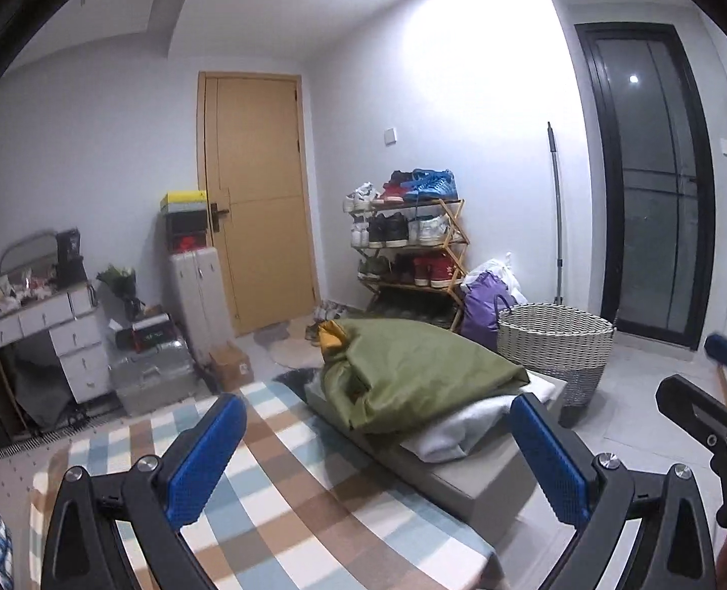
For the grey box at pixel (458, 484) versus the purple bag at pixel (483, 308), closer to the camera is the grey box.
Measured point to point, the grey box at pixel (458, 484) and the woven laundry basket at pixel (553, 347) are 61 cm apart.
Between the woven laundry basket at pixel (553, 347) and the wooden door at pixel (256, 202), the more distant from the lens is the wooden door.
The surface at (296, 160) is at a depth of 238 cm.
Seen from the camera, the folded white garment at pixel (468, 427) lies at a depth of 29 cm.
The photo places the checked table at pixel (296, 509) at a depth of 28 cm.
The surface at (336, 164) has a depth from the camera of 224 cm.
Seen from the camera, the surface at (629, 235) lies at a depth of 104 cm.
